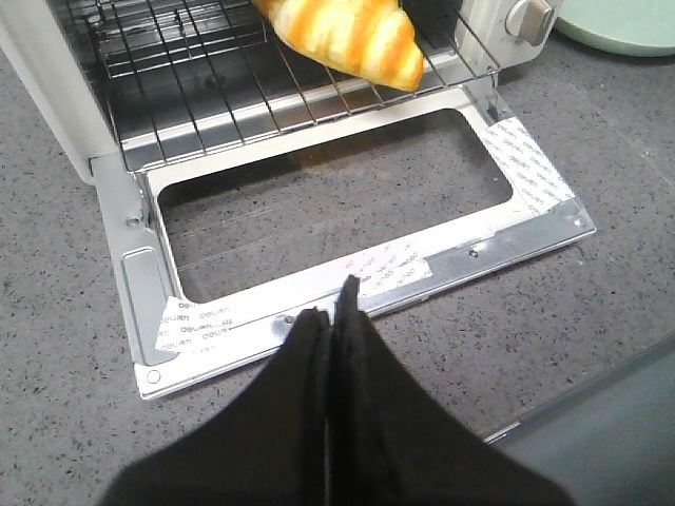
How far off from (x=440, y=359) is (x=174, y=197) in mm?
214

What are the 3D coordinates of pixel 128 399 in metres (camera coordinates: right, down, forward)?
(-0.119, 0.096, 0.296)

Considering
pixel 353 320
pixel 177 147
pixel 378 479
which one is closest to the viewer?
pixel 378 479

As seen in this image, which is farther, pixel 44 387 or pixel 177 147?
pixel 177 147

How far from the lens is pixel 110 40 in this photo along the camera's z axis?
0.395 m

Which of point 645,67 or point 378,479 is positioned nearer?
point 378,479

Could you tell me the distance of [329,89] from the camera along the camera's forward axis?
1.241ft

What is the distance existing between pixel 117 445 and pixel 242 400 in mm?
247

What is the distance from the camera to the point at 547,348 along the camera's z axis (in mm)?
319

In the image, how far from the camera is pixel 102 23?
400 millimetres

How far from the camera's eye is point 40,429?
28.6 centimetres

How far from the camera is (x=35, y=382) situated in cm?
29.9

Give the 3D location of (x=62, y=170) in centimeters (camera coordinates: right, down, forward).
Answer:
(-20.3, -4.4, 38.4)

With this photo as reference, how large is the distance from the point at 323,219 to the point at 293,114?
77 mm

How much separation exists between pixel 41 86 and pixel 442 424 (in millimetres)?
282

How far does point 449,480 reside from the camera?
5.8 cm

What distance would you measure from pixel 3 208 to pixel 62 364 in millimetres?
132

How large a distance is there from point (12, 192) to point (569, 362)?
39.1 centimetres

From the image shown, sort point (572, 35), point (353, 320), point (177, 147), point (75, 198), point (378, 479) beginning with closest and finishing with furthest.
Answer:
1. point (378, 479)
2. point (353, 320)
3. point (177, 147)
4. point (75, 198)
5. point (572, 35)

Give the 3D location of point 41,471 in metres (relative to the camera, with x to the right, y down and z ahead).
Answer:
(-0.156, 0.128, 0.274)

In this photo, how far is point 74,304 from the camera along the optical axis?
32.6 centimetres

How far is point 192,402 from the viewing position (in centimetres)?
29.6

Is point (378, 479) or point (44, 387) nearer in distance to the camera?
point (378, 479)
